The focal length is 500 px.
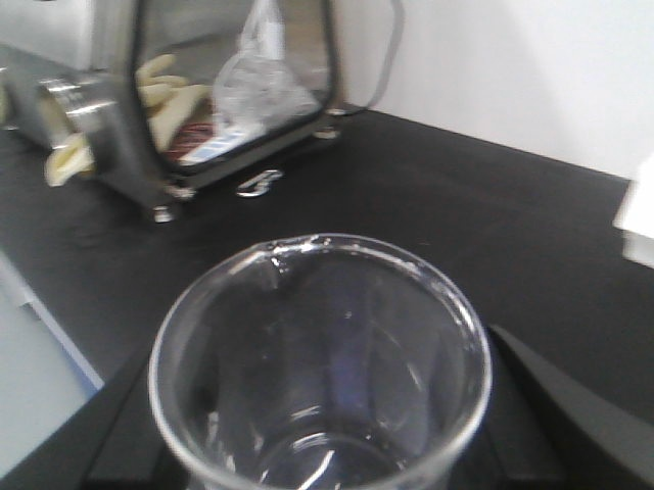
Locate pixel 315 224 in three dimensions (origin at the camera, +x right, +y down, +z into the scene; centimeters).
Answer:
(-1.8, -0.9, 75.3)

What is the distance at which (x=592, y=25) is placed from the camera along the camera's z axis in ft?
2.428

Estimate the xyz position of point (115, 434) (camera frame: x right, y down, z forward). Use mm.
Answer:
(-33, 32, 79)

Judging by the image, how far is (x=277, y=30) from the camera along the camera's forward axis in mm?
846

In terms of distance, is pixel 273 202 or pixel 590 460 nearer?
pixel 590 460

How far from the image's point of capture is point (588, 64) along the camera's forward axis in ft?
2.523

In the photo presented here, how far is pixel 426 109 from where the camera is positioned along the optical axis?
3.331 feet

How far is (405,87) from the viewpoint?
1.029 m

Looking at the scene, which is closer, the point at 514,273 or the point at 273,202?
the point at 514,273

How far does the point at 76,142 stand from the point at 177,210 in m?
0.174

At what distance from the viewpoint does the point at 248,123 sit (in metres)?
0.883

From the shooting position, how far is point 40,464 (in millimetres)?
71

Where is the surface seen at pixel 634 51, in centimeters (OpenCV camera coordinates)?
(43.0, -25.1, 71.8)

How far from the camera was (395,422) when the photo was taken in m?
0.120

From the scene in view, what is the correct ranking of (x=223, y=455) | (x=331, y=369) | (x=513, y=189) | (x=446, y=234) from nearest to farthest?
1. (x=223, y=455)
2. (x=331, y=369)
3. (x=446, y=234)
4. (x=513, y=189)

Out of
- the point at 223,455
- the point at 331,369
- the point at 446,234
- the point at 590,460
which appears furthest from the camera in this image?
the point at 446,234

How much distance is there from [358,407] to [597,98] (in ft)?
2.648

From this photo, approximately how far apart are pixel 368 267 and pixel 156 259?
0.641 metres

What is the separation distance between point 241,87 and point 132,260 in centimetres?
34.2

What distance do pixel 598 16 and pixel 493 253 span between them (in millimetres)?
384

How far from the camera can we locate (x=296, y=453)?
122 mm

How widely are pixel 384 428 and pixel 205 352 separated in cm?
4.8

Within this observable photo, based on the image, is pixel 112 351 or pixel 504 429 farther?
pixel 112 351
